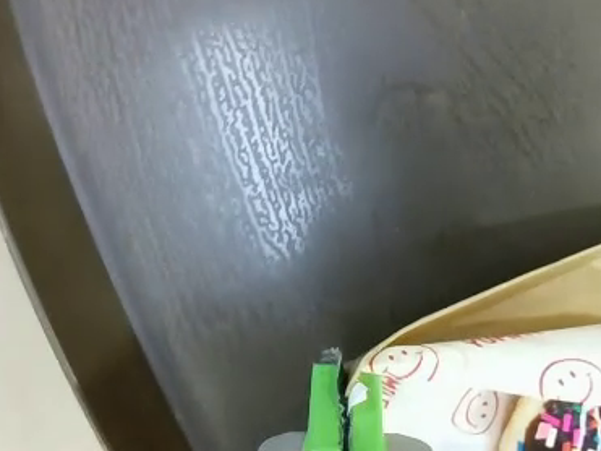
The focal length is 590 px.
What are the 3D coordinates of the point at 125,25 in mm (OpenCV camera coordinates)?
(-123, -141, 386)

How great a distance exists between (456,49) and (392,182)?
10.0 centimetres

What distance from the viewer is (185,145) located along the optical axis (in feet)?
1.295

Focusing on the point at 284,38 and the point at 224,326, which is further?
the point at 224,326

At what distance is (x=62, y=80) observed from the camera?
1.291ft

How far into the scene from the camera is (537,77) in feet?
1.225

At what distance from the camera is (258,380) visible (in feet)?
1.364

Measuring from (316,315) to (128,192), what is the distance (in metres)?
0.158

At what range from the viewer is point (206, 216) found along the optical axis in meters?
0.401

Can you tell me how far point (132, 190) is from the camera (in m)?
0.402

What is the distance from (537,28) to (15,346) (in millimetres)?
472

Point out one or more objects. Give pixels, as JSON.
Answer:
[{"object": "white paper liner", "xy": [512, 385]}]

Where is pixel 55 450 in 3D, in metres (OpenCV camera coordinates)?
(-0.215, 0.194, 0.457)

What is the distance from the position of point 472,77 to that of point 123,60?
24.0 cm

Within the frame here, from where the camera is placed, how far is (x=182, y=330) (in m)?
0.414

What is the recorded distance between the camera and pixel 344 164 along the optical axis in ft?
1.276
